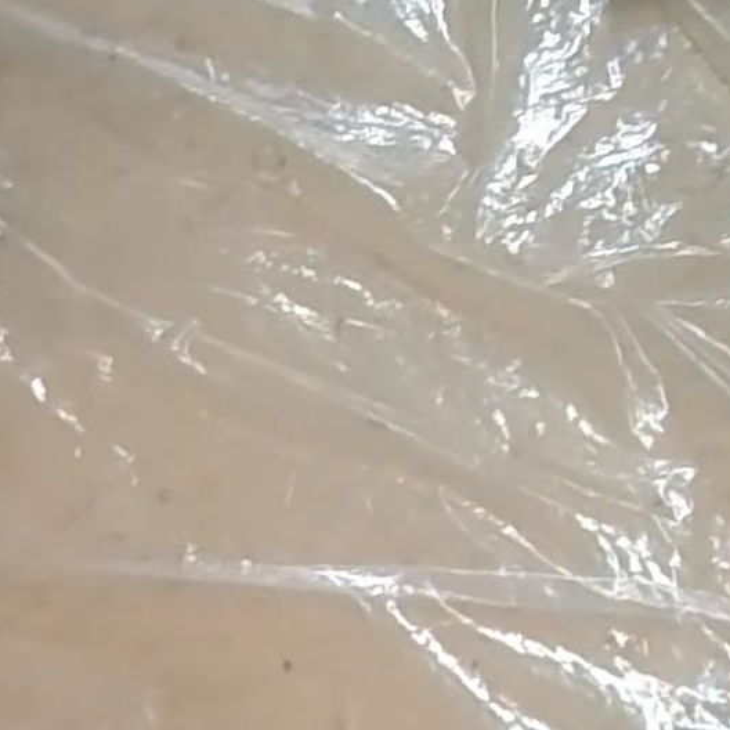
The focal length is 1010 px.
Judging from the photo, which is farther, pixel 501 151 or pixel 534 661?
pixel 501 151

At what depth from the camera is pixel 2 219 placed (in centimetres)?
42.8

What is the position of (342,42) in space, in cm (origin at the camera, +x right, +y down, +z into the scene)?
(-1.0, -14.8, 46.6)

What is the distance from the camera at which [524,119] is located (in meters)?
0.444

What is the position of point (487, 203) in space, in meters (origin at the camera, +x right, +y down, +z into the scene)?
(0.051, -0.066, 0.416)

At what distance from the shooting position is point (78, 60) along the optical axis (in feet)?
1.563

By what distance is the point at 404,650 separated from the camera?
0.309 m

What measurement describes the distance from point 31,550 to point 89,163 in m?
0.179

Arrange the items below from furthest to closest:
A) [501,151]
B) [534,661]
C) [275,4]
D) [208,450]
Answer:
[275,4] → [501,151] → [208,450] → [534,661]

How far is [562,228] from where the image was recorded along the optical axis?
410 mm

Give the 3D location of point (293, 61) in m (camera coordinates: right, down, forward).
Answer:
(-0.032, -0.139, 0.467)

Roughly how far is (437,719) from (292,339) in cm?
15.4

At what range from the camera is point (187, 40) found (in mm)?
480

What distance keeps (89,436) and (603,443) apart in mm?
184

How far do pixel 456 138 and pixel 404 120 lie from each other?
25 mm

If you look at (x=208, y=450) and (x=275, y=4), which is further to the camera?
(x=275, y=4)

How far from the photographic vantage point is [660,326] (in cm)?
37.3

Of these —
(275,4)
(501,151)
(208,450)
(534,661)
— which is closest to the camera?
(534,661)

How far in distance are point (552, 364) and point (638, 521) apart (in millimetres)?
67

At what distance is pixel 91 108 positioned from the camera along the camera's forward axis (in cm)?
46.2

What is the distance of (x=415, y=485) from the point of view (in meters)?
0.350

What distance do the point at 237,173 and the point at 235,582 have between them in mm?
182

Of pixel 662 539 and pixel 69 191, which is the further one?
pixel 69 191
